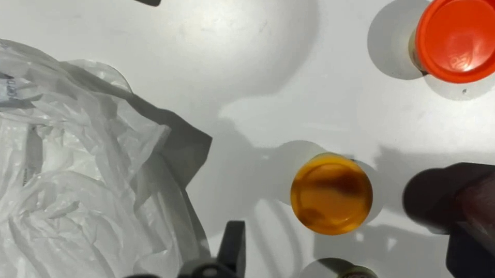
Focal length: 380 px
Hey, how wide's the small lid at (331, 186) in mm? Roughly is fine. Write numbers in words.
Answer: Fifty millimetres
